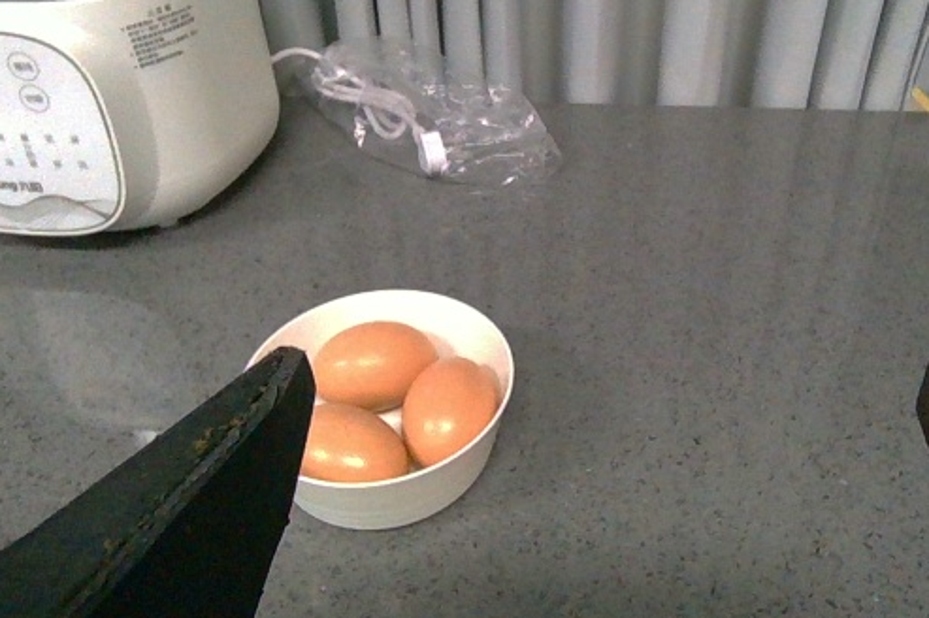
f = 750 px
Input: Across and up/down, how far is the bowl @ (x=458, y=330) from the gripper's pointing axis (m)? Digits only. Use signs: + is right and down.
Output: [-0.050, 0.175]
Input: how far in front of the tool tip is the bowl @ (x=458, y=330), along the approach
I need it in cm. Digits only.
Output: 21.9
